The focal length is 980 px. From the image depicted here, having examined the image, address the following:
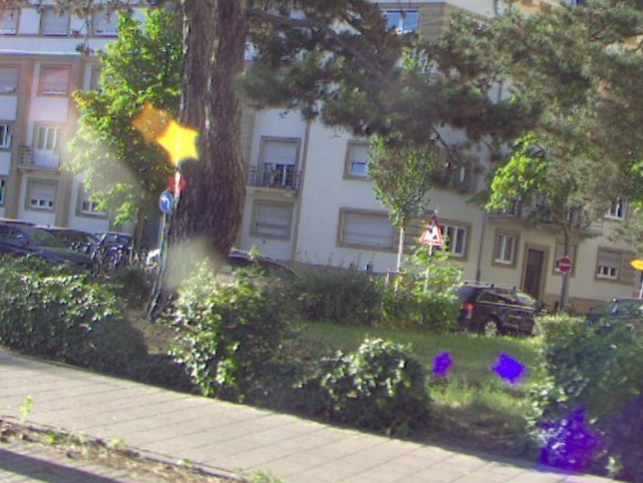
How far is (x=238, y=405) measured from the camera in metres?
9.10

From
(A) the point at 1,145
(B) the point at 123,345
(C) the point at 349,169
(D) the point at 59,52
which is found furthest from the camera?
(A) the point at 1,145

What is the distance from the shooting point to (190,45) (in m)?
13.7

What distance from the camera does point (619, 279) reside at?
175 ft

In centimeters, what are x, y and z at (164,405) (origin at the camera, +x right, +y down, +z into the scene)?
(-140, 141, 874)

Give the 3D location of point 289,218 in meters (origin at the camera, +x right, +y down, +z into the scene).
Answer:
(-1.60, -1.08, 48.15)

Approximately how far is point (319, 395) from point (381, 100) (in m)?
3.91

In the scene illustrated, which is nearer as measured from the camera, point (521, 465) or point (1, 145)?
point (521, 465)

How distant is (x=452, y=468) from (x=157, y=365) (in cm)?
354

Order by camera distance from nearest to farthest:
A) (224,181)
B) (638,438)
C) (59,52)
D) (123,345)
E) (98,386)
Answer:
(638,438) → (98,386) → (123,345) → (224,181) → (59,52)

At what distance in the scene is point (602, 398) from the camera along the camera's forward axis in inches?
299

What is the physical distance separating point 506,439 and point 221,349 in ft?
9.12

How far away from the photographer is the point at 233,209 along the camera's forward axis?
530 inches

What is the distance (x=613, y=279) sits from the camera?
175ft

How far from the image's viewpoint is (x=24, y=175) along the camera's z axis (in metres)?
55.6

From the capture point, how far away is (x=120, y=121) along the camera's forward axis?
116ft

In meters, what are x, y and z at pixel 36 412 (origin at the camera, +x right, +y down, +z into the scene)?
(-2.31, 1.33, 7.88)

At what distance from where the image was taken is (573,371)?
7.77 m

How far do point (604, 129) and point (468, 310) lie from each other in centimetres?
584

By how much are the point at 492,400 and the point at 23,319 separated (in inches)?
204

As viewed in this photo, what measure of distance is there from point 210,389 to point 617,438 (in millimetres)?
3761

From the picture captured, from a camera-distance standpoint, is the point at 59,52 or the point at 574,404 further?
the point at 59,52
